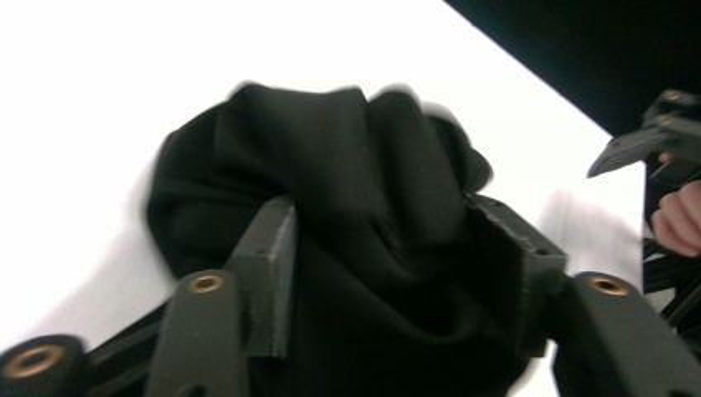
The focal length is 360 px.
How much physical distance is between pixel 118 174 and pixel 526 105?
1.159 ft

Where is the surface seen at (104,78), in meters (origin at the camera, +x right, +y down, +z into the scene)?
(-0.133, -0.065, 0.193)

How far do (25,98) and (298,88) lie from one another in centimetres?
14.6

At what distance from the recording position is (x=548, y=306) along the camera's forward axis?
0.247 ft

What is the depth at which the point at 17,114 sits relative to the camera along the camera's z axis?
6.59 inches

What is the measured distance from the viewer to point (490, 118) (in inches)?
12.84

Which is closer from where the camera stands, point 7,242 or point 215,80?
point 7,242

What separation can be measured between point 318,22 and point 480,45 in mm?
186

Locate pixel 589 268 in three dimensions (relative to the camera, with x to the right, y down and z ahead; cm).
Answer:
(19.3, 5.6, 28.8)

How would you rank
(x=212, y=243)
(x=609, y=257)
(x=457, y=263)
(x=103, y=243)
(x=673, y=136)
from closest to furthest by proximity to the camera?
(x=457, y=263), (x=212, y=243), (x=103, y=243), (x=673, y=136), (x=609, y=257)

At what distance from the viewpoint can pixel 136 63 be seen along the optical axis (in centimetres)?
20.5

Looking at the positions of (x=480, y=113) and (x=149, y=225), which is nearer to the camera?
(x=149, y=225)

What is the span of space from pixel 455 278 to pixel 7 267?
0.560 feet

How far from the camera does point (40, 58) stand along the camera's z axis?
183mm

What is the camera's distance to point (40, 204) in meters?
0.155

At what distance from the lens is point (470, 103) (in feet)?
1.065

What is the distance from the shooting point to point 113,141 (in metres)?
0.181
